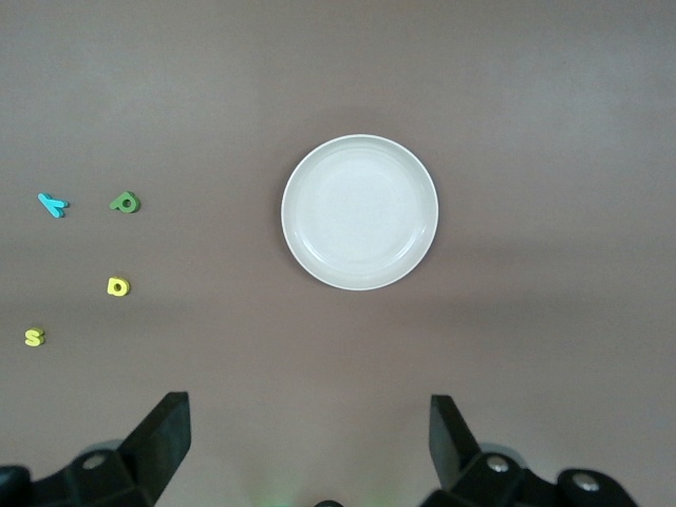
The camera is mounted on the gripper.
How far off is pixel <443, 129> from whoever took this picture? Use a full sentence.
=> Looking through the camera, pixel <443, 129> is about 515 mm away.
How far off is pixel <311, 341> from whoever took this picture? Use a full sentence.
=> Looking through the camera, pixel <311, 341> is about 584 mm away.
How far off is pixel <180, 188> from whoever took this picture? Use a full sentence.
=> Looking through the camera, pixel <180, 188> is about 527 mm away.
